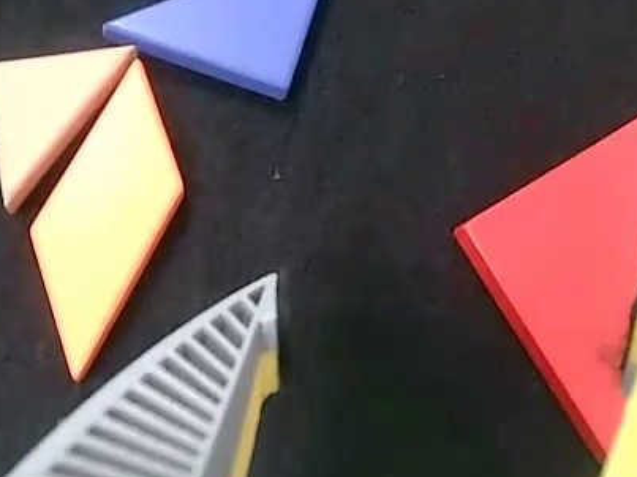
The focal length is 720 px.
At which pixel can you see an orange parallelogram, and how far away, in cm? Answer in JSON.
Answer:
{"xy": [106, 212], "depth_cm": 16.6}

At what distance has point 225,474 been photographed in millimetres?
99

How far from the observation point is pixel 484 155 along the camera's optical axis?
19.5cm

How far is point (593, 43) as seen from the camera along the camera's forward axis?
0.688ft

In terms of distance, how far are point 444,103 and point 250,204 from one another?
6.2cm

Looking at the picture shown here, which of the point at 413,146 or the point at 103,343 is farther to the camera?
the point at 413,146

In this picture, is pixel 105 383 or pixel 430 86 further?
pixel 430 86

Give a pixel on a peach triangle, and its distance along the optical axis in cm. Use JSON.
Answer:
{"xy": [35, 101], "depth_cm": 16.8}

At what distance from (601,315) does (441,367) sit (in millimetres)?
41

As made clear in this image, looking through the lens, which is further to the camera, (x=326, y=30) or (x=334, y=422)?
(x=326, y=30)

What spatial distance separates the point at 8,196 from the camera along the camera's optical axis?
0.533 ft

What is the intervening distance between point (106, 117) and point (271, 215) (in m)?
0.046

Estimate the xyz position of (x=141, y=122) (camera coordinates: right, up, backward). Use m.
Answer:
(-0.043, 0.028, -0.172)

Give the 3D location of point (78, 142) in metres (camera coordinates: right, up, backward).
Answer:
(-0.057, 0.023, -0.170)

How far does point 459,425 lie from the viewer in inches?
6.96

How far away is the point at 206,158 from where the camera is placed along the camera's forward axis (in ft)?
0.593

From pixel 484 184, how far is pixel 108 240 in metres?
0.098

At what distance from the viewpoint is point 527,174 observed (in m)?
0.196

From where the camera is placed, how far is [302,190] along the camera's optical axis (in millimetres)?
183
